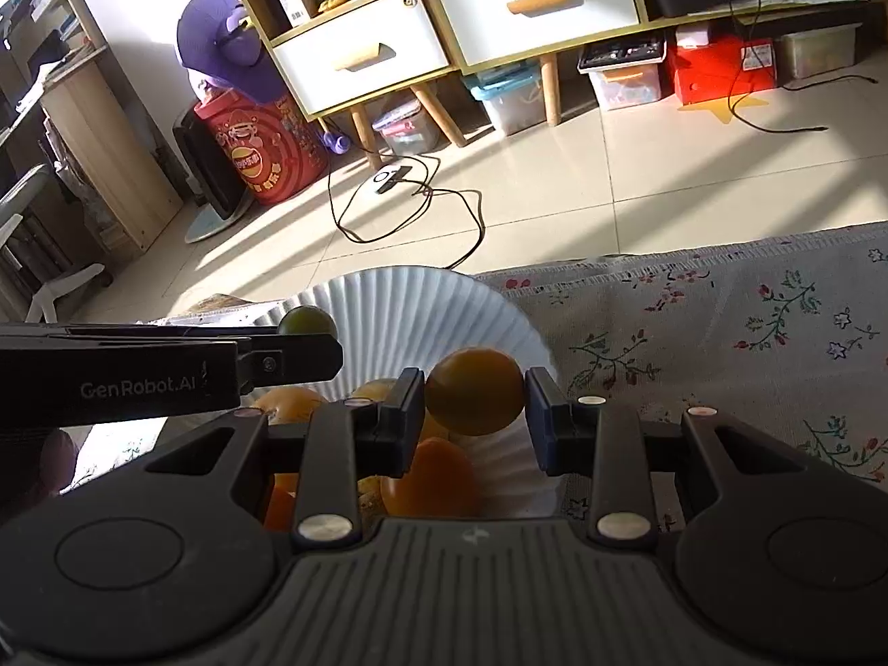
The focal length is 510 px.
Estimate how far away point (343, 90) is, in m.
1.038
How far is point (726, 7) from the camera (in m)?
0.780
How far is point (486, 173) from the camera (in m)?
1.021
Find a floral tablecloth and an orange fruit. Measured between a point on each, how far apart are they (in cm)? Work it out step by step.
Floral tablecloth: at (818, 344), depth ≈ 17.7 cm
Orange fruit: at (473, 390), depth ≈ 13.2 cm
Gap in the image plane ≈ 14.6 cm
Depth gap = 17.7 − 13.2 = 4.5 cm
Distance = √(gap in the image plane² + depth gap²) = √(14.6² + 4.5²) = 15.3 cm
